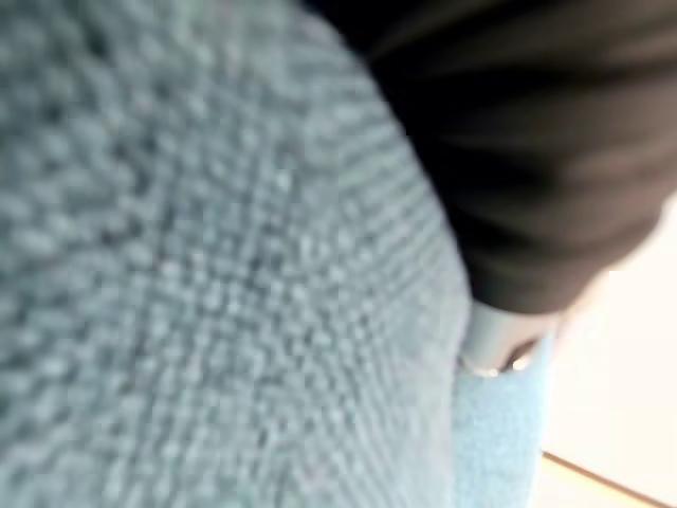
Checking: how far is the surface at (38,290) from my camera right now? Answer in centimetres. Round it.
Answer: 3 cm.
Work out which of the surface at (593,235) and the surface at (623,420) is closer to the camera.
Answer: The surface at (593,235).
Give me the direct distance from the surface at (38,290) to the surface at (623,420). Answer in centimetres. Round it.
Answer: 92 cm.
